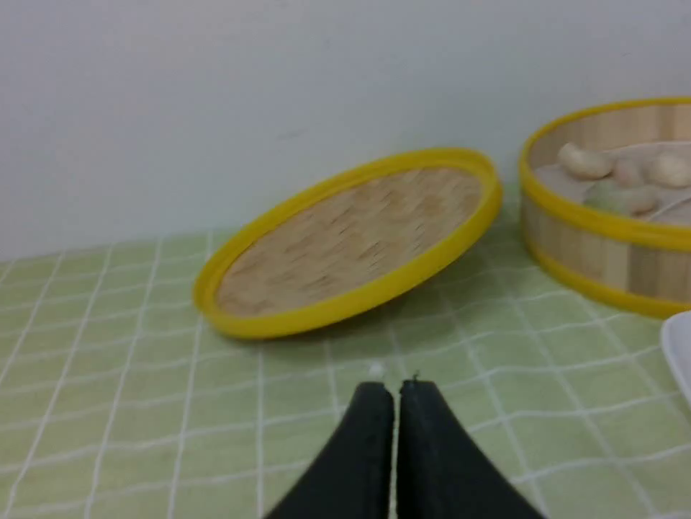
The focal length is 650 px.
Measured in 3D, the distance from the spot at x=43, y=130 to the spot at x=421, y=319 is 37.5 cm.
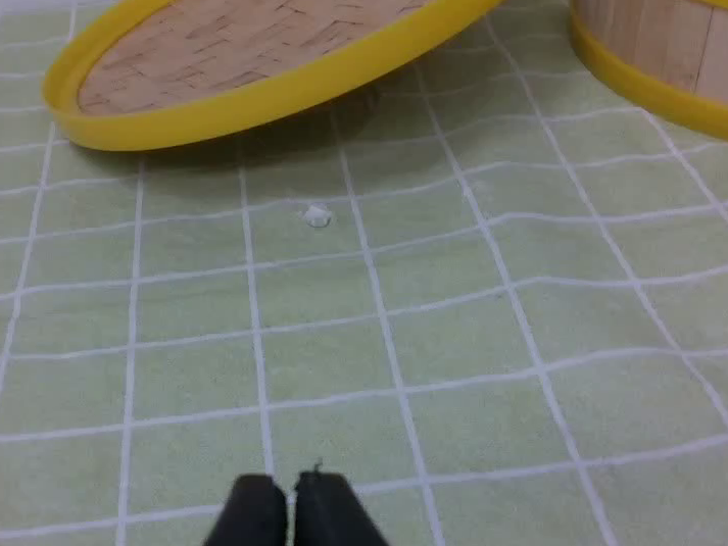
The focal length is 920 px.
Measured in 3D, the distance from the spot at x=605, y=449 to the spot at x=354, y=453 is 7.8 cm.
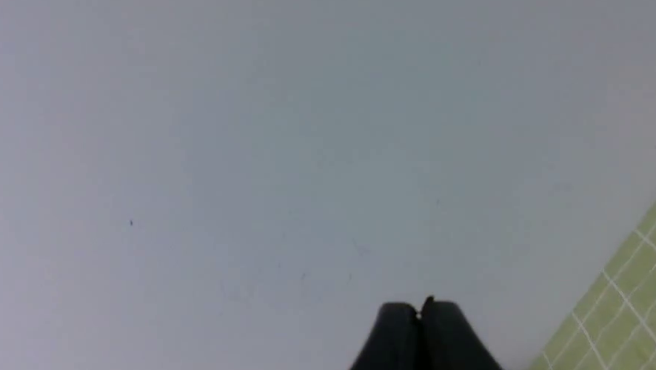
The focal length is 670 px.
Measured in 3D, the distance from the spot at x=304, y=275 to the spot at x=111, y=63 is 25.7 cm.
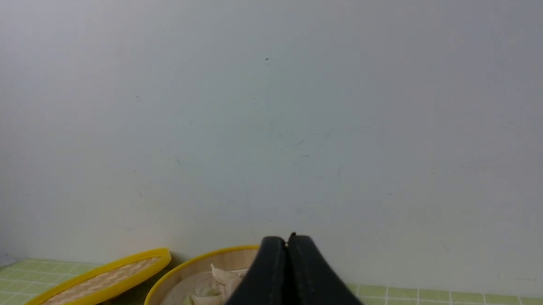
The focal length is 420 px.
Measured in 3D, the distance from the spot at x=47, y=24 to the spot at x=313, y=217 is 60.5 cm.
